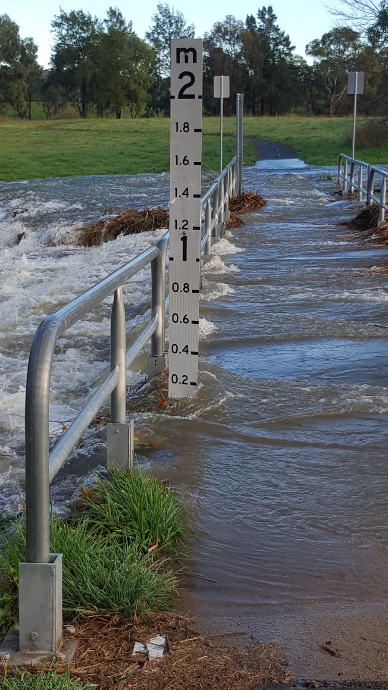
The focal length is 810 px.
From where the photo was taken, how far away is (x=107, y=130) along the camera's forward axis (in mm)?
55000

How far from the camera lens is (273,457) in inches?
176

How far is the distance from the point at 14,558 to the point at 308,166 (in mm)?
29021

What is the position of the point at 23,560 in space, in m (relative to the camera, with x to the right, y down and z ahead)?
(-0.62, 0.79, 2.94)

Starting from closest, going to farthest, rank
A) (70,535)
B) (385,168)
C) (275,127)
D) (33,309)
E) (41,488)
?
(41,488) < (70,535) < (33,309) < (385,168) < (275,127)

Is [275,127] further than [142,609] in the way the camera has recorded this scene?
Yes

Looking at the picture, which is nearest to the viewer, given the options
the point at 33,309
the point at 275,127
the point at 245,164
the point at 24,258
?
the point at 33,309

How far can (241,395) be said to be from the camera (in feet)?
18.1

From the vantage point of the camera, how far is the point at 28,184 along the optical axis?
86.3 ft

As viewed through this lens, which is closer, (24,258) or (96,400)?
(96,400)

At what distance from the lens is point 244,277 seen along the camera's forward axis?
1013cm

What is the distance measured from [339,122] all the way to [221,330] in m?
56.4

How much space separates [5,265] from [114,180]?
13416 millimetres

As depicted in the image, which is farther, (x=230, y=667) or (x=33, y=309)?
(x=33, y=309)

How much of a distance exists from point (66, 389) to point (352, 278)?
465 centimetres

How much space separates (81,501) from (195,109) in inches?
92.6

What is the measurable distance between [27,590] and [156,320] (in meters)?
2.95

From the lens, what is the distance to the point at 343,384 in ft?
18.8

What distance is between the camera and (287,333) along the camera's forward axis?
7.32 meters

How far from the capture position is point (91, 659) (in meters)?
2.61

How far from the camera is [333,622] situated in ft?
9.47

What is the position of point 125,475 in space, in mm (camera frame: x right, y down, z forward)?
(-314, 599, 3703)

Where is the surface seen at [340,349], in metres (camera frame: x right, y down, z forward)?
(1.22, 0.04, 6.70)
